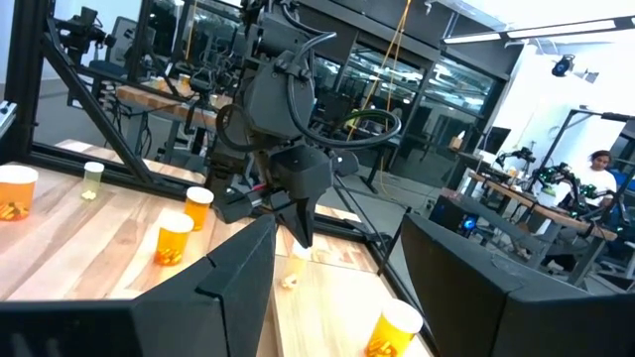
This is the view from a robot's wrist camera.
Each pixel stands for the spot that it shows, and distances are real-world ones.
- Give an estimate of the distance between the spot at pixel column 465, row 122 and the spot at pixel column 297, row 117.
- about 530 cm
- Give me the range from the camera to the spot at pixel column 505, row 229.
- about 323 cm
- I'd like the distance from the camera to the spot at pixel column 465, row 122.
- about 498 cm
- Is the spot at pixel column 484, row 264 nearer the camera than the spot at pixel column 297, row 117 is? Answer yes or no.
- yes
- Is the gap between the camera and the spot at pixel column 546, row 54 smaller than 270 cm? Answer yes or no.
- no
